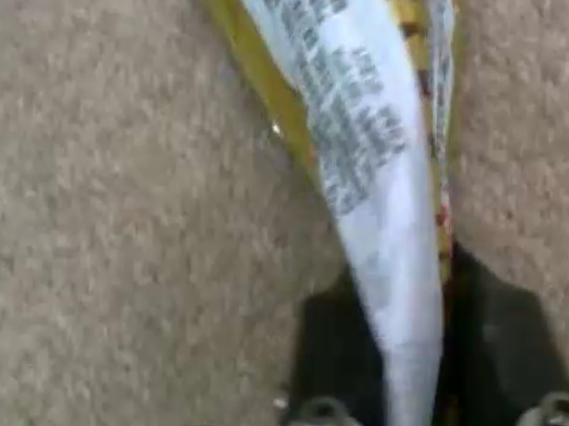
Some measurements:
Depth reading at the point at [129, 34]?
a: 3.5 in
b: 6.3 in
Answer: b
how far away is the point at [215, 149] from the camera in this shot
a: 5.7 in
b: 2.3 in
c: 3.6 in
d: 9.0 in
Answer: a
What distance separates the point at [60, 239] from the camera?
a: 2.6 in
b: 3.8 in
c: 8.2 in
d: 5.6 in
Answer: d
please estimate depth for the point at [18, 168]
a: 5.9 in
b: 9.9 in
Answer: a
Check which of the point at [131, 107] and the point at [425, 132] is farther from the camera.
a: the point at [425, 132]
b: the point at [131, 107]
Answer: b
Depth to the point at [562, 425], please.
a: 1.8 in
b: 3.0 in
Answer: b
Distance between the point at [562, 425] and the point at [215, 149] please
a: 3.7 in
b: 5.2 in
Answer: a
